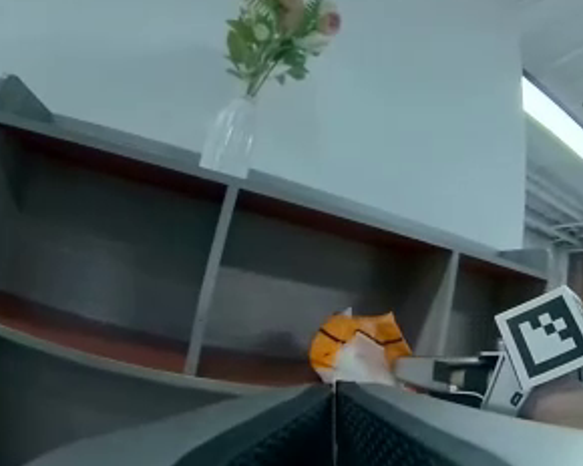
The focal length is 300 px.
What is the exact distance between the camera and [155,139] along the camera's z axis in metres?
0.45

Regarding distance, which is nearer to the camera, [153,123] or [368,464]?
[368,464]

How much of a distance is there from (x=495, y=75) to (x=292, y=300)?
78.4cm

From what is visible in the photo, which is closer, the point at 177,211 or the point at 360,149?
the point at 177,211

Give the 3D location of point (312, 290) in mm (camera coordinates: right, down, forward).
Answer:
(32, 90, 471)

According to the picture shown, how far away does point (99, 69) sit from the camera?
0.43m

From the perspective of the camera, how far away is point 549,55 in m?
1.39

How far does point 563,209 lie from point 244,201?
13.820 ft

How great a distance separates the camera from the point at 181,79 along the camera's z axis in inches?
18.25

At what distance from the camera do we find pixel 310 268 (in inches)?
18.60

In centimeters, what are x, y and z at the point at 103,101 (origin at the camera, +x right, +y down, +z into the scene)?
(-30.5, -20.6, 43.3)

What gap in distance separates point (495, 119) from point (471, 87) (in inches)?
4.05

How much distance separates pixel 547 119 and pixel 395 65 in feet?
5.64

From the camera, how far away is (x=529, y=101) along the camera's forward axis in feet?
4.59

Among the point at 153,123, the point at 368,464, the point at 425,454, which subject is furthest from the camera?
the point at 153,123

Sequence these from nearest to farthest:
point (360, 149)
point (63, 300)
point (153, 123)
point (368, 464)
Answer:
point (368, 464), point (63, 300), point (153, 123), point (360, 149)

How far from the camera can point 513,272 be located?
1.469 feet

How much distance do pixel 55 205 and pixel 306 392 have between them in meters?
0.45

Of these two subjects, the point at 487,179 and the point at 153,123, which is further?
the point at 487,179

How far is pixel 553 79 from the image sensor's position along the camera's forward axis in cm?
154.6

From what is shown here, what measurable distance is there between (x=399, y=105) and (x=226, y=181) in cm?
41.1

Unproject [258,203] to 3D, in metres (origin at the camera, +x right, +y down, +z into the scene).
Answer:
(-0.043, -0.037, 0.386)

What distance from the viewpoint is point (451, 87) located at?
594 mm
